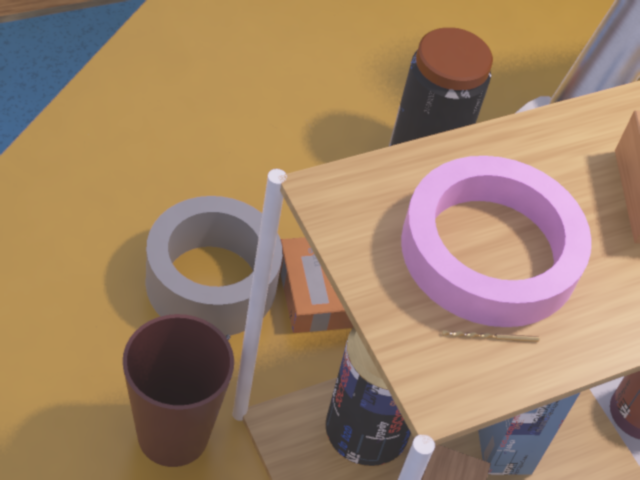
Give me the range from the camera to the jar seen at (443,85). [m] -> 0.999 m
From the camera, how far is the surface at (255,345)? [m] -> 0.859 m
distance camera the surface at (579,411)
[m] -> 0.980 m
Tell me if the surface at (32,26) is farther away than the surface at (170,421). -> yes
